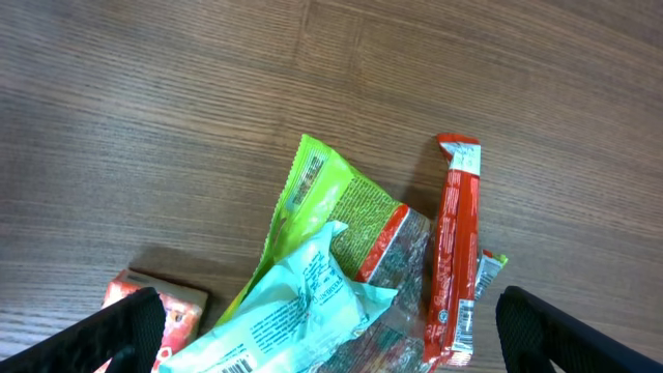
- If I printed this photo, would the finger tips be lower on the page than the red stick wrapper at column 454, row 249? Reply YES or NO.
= YES
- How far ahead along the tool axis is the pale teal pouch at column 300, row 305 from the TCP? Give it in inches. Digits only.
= 2.5
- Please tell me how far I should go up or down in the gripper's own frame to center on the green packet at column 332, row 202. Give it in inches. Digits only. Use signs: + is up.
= -1.2
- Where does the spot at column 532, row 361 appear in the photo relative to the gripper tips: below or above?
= below
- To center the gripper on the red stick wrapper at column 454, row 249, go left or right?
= right
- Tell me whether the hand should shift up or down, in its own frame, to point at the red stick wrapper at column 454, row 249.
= down
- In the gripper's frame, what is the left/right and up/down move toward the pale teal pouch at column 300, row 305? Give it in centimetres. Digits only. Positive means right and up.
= -1.6, -6.3
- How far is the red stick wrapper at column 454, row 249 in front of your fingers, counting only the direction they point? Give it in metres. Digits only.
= 0.106
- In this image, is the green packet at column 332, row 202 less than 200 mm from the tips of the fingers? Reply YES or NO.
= YES
